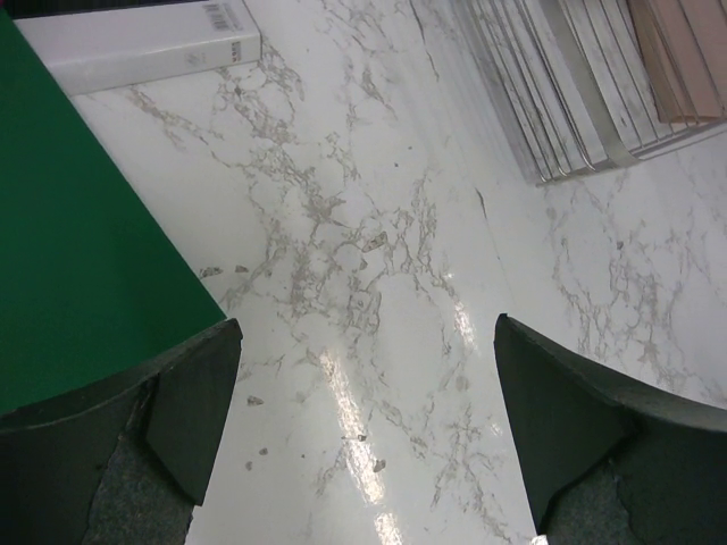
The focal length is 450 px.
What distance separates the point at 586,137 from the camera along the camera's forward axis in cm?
47.2

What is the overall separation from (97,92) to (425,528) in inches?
15.07

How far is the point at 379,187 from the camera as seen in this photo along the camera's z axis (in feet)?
1.19

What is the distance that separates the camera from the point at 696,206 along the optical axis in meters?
0.53

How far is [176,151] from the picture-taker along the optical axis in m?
0.30

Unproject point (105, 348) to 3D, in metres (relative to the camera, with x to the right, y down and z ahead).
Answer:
(-0.147, 0.041, 0.244)

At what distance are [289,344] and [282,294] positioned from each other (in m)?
0.04

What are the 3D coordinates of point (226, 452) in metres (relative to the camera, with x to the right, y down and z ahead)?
(-0.093, 0.115, 0.285)

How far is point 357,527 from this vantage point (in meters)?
0.31

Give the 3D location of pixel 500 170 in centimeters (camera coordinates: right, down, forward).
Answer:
(12.2, -9.7, 41.7)

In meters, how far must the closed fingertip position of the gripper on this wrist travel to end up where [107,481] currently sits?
0.09

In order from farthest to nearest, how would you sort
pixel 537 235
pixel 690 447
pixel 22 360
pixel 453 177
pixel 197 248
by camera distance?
1. pixel 537 235
2. pixel 453 177
3. pixel 197 248
4. pixel 22 360
5. pixel 690 447

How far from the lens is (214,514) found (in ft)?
0.91

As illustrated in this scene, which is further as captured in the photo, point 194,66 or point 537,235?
point 537,235

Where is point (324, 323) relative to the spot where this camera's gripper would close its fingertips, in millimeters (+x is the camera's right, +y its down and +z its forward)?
(-32, 17, 176)

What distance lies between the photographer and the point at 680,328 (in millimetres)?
481

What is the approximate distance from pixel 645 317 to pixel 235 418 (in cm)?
41.7

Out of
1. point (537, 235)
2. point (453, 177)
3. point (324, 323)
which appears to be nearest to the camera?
point (324, 323)

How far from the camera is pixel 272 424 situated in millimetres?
299

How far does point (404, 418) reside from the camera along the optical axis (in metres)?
0.34

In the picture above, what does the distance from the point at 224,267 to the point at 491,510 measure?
0.28 metres

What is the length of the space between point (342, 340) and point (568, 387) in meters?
0.24

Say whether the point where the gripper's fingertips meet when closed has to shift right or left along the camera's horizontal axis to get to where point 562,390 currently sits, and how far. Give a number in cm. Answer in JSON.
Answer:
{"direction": "right", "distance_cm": 4.3}

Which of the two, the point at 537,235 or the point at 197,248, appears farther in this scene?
the point at 537,235

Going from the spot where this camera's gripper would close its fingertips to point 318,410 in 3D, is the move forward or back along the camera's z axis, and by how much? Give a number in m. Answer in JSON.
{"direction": "forward", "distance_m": 0.164}

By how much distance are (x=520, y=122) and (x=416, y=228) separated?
17.3 cm

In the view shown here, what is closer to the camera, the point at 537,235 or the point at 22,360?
the point at 22,360
